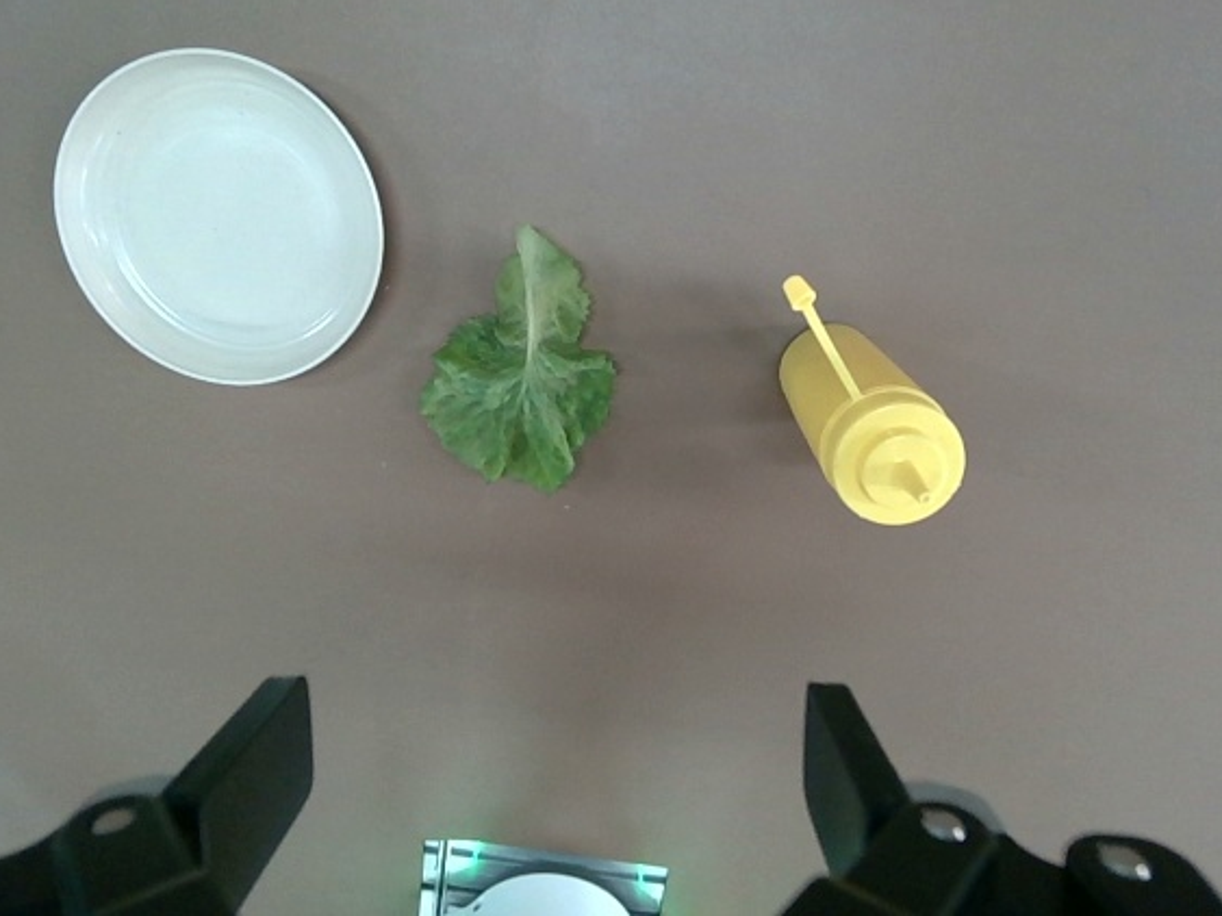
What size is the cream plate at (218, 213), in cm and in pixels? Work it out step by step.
Real size ≈ 20.1 cm
Opposite edges: (119, 68), (318, 366)
Size in the image = √((318 − 119)² + (366 − 68)²) = 358 px
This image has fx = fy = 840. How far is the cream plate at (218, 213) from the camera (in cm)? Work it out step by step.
Depth = focal length × real size / size in the image = 840 × 20.1 / 358 = 47.2 cm
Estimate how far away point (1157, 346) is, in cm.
53.4
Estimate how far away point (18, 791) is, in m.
0.66
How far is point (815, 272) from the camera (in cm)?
52.5
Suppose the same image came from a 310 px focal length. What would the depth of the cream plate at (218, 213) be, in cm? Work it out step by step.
Depth = focal length × real size / size in the image = 310 × 20.1 / 358 = 17.4 cm
